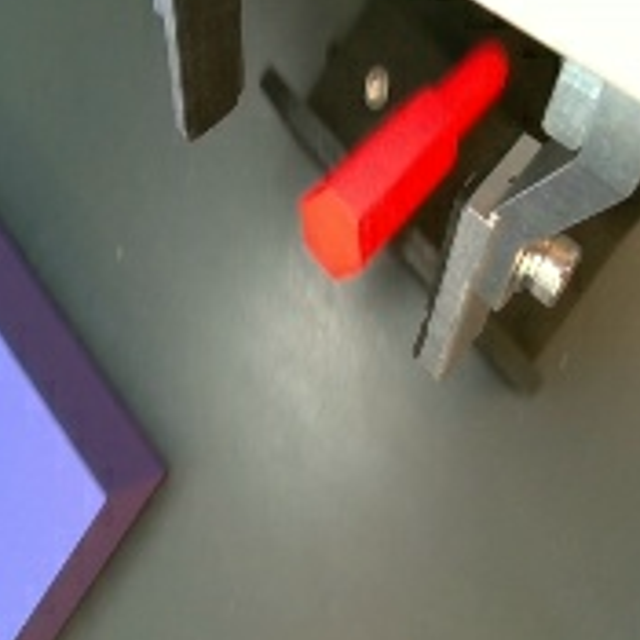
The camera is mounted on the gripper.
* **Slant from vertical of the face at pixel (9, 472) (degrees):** 90
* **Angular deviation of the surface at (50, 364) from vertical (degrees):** 1
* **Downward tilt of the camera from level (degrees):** 79
